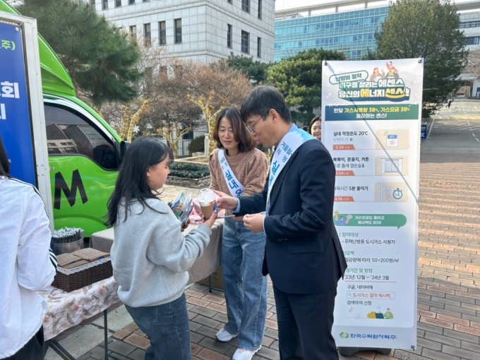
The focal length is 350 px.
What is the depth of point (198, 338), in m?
3.051
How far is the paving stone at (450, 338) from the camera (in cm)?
302.0
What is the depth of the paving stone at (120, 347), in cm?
289.5
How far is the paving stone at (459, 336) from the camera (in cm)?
306.2
